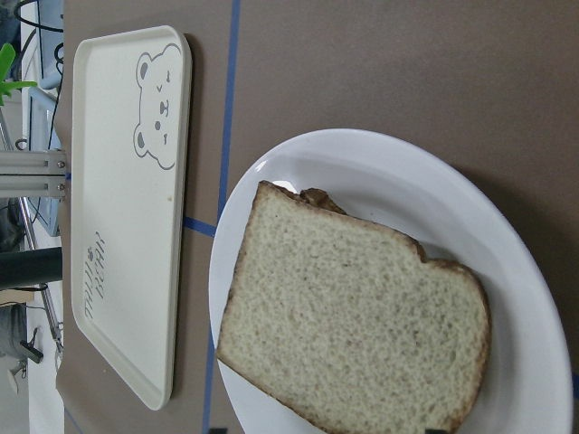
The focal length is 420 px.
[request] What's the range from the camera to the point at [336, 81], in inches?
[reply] Roughly 10.1 inches
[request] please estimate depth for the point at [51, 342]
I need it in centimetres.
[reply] Roughly 105.7 centimetres
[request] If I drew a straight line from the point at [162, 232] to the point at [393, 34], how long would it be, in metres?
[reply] Roughly 0.290 metres
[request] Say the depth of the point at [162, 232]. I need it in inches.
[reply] Roughly 16.5 inches
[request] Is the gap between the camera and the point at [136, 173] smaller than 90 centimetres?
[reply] Yes
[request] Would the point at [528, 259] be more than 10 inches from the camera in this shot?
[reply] No
